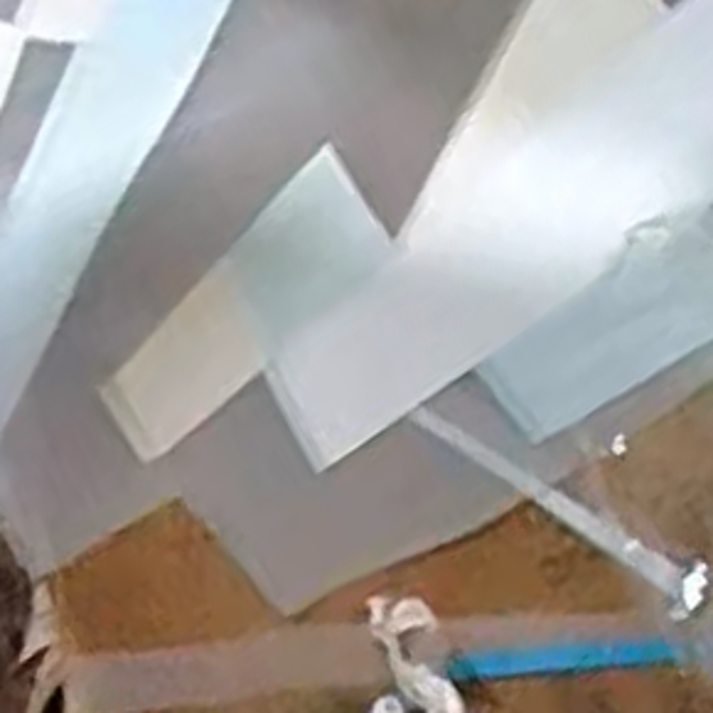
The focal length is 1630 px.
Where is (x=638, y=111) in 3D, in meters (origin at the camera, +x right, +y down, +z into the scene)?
(0.135, -0.117, 0.791)

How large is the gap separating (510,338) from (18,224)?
0.220 m

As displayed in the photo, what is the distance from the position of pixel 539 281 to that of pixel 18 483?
24.4cm

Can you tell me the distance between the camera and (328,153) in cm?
74.4

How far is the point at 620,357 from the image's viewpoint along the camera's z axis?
711 millimetres

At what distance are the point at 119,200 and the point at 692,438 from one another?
266 millimetres

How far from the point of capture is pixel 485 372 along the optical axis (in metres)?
0.701

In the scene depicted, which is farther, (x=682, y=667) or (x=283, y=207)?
(x=283, y=207)

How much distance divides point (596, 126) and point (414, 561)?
0.246 m

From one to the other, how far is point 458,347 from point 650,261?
97mm

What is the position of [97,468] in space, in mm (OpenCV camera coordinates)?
(-106, 46, 665)

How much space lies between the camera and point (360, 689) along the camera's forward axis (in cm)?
62.6

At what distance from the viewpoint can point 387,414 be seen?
2.259 feet

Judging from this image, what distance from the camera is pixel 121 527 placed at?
661mm

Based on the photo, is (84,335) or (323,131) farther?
(323,131)

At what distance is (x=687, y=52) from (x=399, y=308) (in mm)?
216

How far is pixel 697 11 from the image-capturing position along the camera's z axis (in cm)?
82.7

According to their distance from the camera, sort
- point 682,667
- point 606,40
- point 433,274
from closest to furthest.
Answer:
point 682,667 < point 433,274 < point 606,40

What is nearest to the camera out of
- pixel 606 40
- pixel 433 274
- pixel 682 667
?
pixel 682 667

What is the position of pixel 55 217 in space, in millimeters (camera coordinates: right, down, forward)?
(-131, -61, 705)

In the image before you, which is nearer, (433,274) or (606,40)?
(433,274)

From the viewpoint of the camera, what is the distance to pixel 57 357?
667 millimetres

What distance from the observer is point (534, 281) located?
72.6cm
